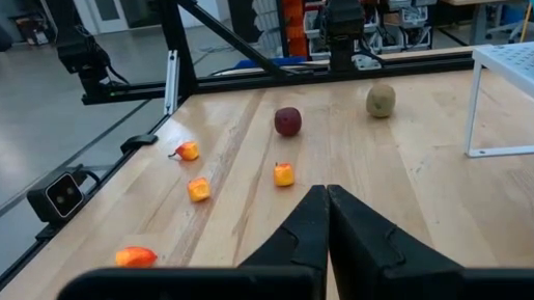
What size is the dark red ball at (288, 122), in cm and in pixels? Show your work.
True size ≈ 4.6 cm
Endpoints: (288, 107), (288, 136)
Apparent size = 136 − 107 = 29 px
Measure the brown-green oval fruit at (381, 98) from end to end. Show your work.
True size ≈ 5.3 cm
Endpoints: (381, 84), (381, 116)
Apparent size = 116 − 84 = 32 px
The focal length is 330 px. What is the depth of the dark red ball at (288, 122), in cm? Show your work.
Distance from the camera = focal length × true size / apparent size = 330 × 4.6 / 29 = 52.3 cm
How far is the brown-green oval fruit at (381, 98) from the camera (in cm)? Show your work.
Distance from the camera = focal length × true size / apparent size = 330 × 5.3 / 32 = 54.7 cm
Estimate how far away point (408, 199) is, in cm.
37.0
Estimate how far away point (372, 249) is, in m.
0.063
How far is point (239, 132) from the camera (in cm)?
58.0
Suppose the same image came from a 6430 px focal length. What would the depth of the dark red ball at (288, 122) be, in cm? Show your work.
Distance from the camera = focal length × true size / apparent size = 6430 × 4.6 / 29 = 1019.9 cm
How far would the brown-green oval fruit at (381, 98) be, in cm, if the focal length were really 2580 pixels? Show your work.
Distance from the camera = focal length × true size / apparent size = 2580 × 5.3 / 32 = 427.3 cm
